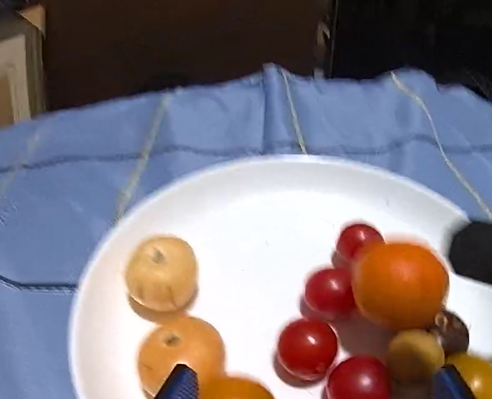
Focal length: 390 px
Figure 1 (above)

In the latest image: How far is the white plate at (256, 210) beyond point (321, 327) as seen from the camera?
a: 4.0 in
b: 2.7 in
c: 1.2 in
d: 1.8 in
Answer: a: 4.0 in
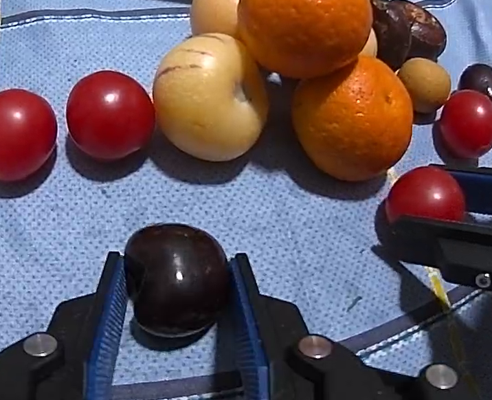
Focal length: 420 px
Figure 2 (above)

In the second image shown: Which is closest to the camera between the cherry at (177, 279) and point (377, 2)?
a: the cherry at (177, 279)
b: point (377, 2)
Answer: a: the cherry at (177, 279)
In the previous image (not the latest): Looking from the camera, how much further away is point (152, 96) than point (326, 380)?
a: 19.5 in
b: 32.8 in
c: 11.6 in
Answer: c: 11.6 in
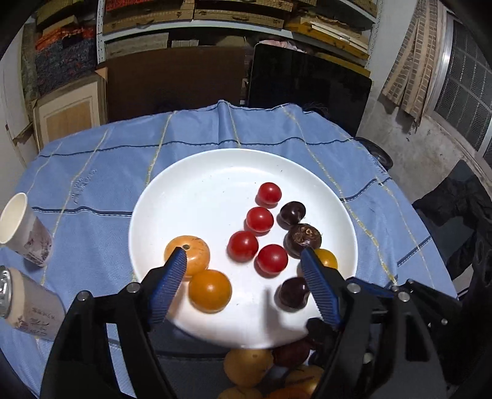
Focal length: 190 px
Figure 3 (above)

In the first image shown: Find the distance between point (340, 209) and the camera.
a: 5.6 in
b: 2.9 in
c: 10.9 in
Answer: c: 10.9 in
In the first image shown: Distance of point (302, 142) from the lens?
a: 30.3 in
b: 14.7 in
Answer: b: 14.7 in
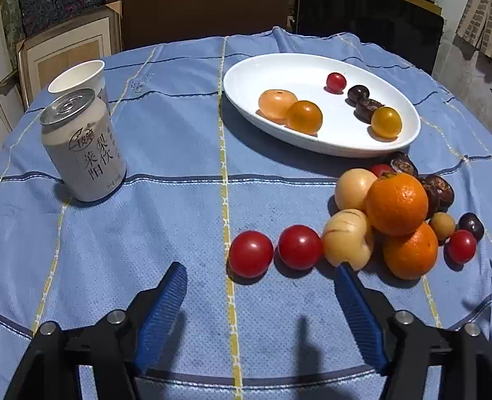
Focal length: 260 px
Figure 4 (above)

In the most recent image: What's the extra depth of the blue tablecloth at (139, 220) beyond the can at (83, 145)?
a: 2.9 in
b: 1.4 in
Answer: b: 1.4 in
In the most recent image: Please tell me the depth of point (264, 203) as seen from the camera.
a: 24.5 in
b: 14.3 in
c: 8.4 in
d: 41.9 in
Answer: c: 8.4 in
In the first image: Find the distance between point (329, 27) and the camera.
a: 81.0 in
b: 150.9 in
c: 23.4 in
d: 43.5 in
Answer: d: 43.5 in
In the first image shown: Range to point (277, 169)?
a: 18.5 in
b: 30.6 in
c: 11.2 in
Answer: c: 11.2 in
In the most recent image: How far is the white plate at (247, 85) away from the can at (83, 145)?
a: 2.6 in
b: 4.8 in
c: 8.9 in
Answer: c: 8.9 in
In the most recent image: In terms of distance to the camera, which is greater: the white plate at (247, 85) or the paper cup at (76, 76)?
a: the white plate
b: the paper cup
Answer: a: the white plate
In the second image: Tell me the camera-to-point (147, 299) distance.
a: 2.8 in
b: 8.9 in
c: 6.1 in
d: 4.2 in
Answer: d: 4.2 in
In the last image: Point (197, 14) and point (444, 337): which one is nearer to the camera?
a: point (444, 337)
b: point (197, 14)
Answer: a: point (444, 337)
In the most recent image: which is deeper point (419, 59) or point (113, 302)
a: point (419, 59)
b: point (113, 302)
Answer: a: point (419, 59)
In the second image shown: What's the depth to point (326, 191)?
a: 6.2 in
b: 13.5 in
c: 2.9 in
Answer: a: 6.2 in
